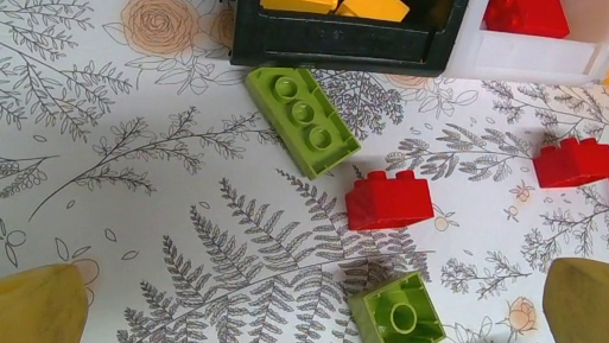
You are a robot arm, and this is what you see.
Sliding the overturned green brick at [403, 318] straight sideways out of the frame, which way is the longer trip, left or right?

left

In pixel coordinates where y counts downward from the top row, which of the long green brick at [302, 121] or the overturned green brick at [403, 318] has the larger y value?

the overturned green brick

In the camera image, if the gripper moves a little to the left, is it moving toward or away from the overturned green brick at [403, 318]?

away from

